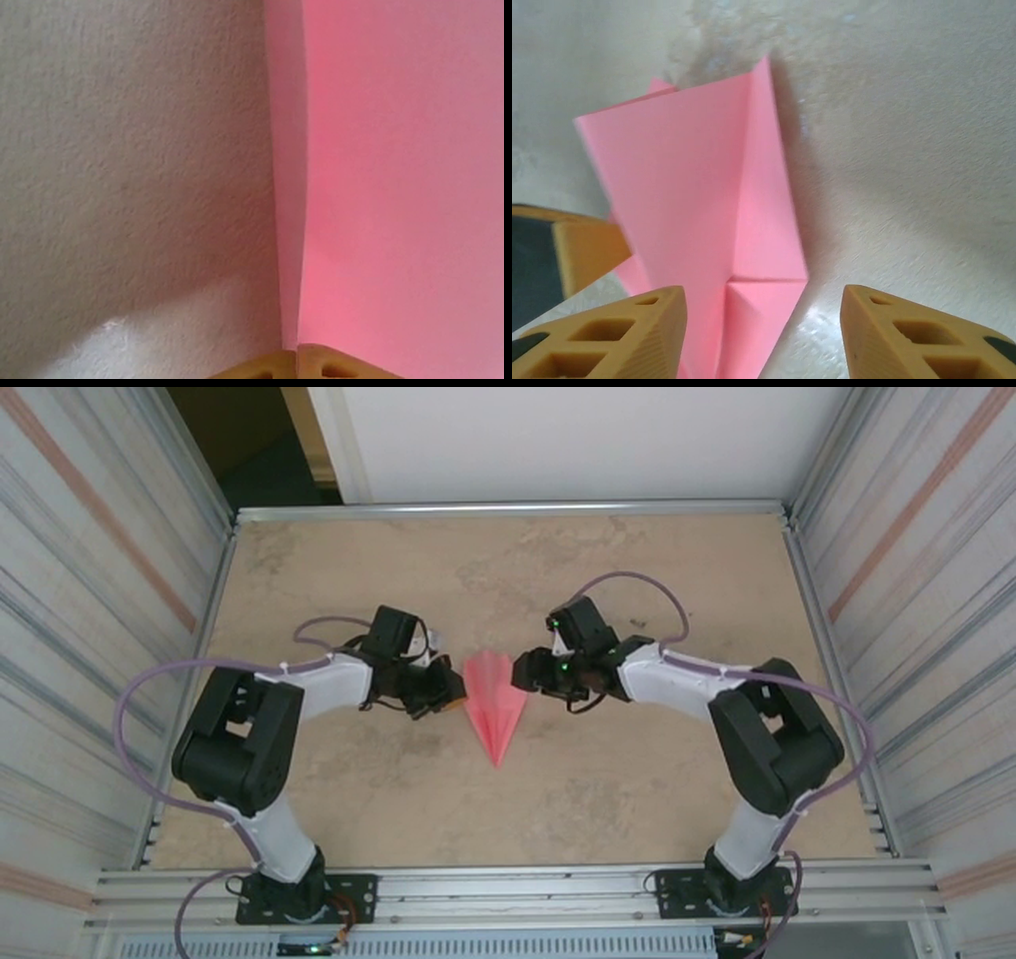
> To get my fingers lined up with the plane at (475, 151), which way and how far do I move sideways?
Around 4.4 centimeters to the right.
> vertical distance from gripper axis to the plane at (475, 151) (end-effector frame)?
Looks like 2.0 centimeters up.
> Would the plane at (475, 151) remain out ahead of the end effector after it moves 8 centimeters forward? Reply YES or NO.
NO
